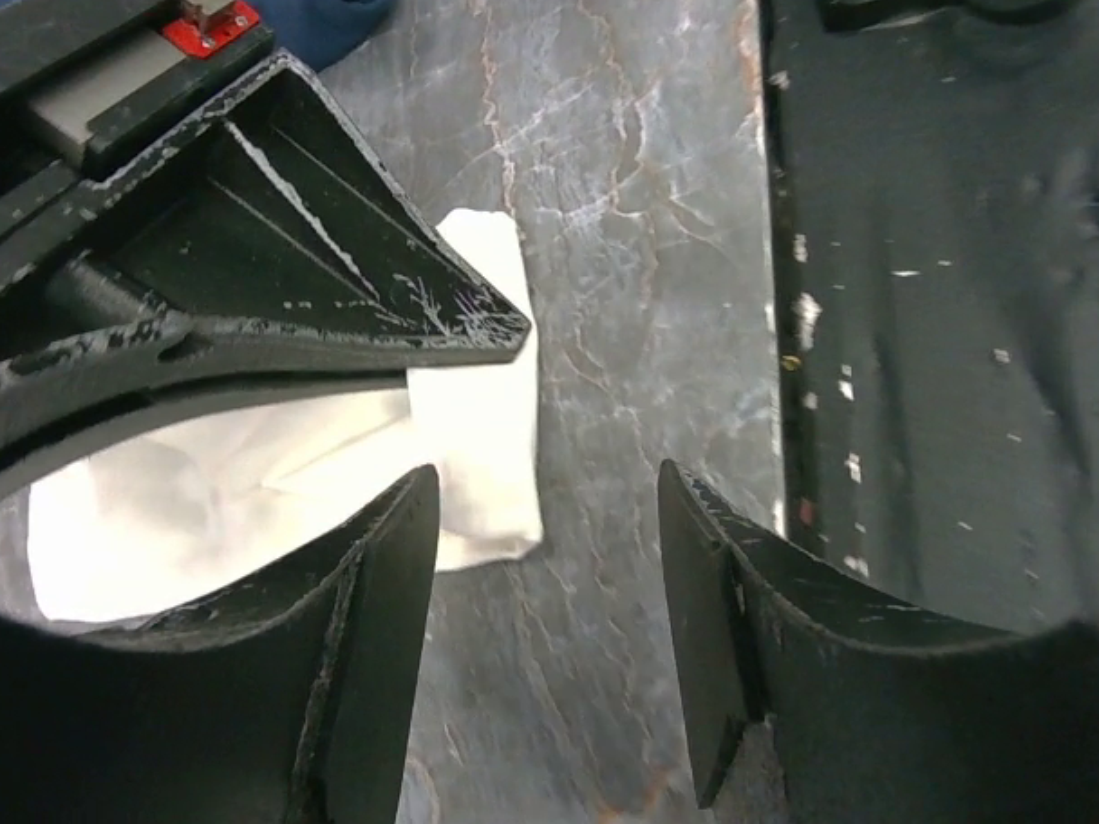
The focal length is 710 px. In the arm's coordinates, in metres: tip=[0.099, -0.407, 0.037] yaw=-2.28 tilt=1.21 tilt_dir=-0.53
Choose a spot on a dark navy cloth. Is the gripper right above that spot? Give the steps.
Dark navy cloth: at (320, 13)
Where the gripper would land: (593, 499)
Error right in the image ≈ -0.080 m
Error up in the image ≈ 0.156 m
Image right, in the arm's axes = (cos(yaw), sin(yaw)) = (cos(-2.28), sin(-2.28)) = (-0.651, -0.759)
Image up, in the arm's axes = (-sin(yaw), cos(yaw)) = (0.759, -0.651)
Move = error right * image right + error up * image up = -0.080 * (-0.651, -0.759) + 0.156 * (0.759, -0.651) = (0.170, -0.041) m
New position = tip + move = (0.099, -0.407) + (0.170, -0.041) = (0.269, -0.448) m
Distance to move = sqrt(0.170^2 + (-0.041)^2) = 0.175 m
Lined up (within 0.02 m)? 0.175 >= 0.02, so no
